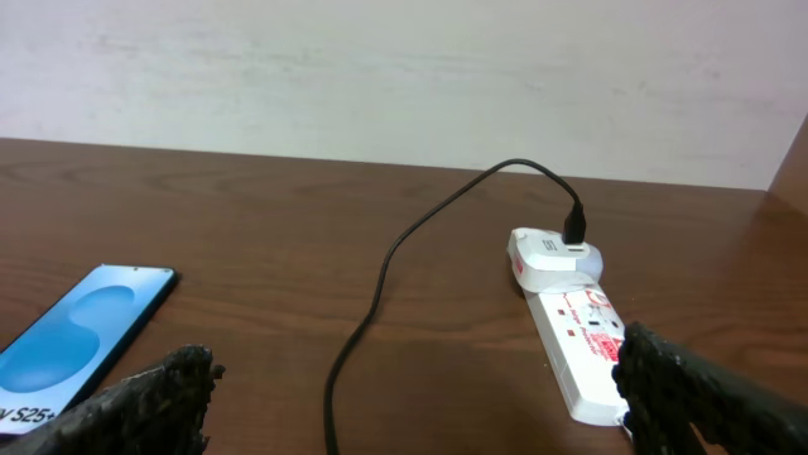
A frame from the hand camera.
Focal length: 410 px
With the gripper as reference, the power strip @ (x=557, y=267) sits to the right.
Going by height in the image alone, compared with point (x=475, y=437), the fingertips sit higher.
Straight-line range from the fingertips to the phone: 296 mm.
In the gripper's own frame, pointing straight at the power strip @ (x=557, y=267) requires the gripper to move down.
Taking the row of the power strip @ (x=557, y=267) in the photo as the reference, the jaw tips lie below it.
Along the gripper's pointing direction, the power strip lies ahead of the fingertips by 228 mm.
